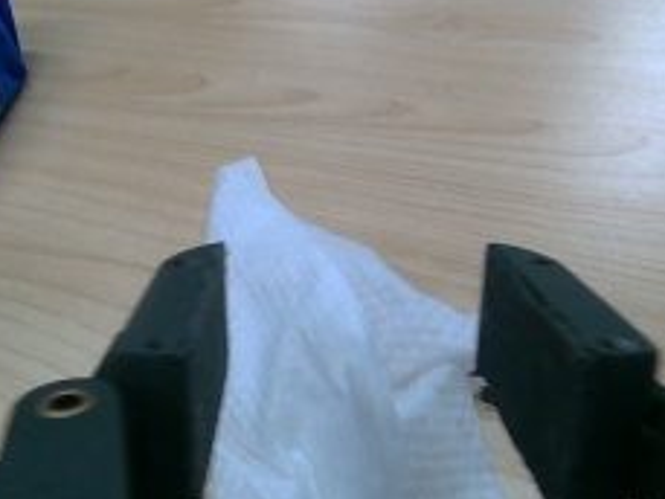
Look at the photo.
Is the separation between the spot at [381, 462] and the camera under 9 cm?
Nope.

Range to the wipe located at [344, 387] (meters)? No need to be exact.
0.15 m.

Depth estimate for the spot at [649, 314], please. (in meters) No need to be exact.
0.17 m.

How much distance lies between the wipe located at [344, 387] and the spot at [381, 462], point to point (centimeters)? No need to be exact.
2 cm.

